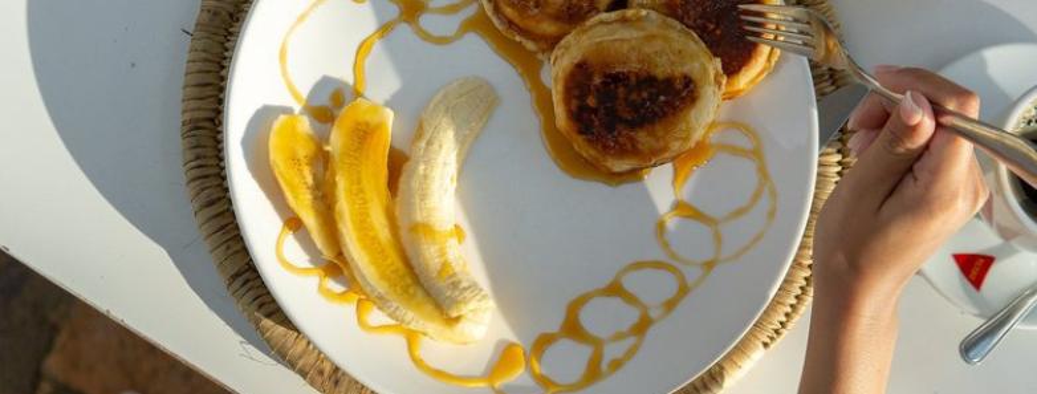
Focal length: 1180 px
> 16 cm of clearance, enough for the golden-brown pancake near x=634, y=89? Answer yes or no.
Yes
> Looking at the peeled banana half near x=381, y=228, how wide is it? A rough figure will do. Answer in a sentence.
For the peeled banana half near x=381, y=228, the width is 3 cm.
> what is distance of the peeled banana half near x=381, y=228 to the camera
A rough figure will do. Answer in a sentence.
Relative to the camera, the peeled banana half near x=381, y=228 sits at a depth of 55 cm.
> How far are the golden-brown pancake near x=634, y=89 and the peeled banana half near x=381, y=228 from each other? A rough figure will do. Answer in a sentence.
Measured point to point, the golden-brown pancake near x=634, y=89 and the peeled banana half near x=381, y=228 are 13 cm apart.
> I'd like the distance from the camera to the golden-brown pancake near x=634, y=89. A rough figure will do. Answer in a sentence.
The depth of the golden-brown pancake near x=634, y=89 is 55 cm.
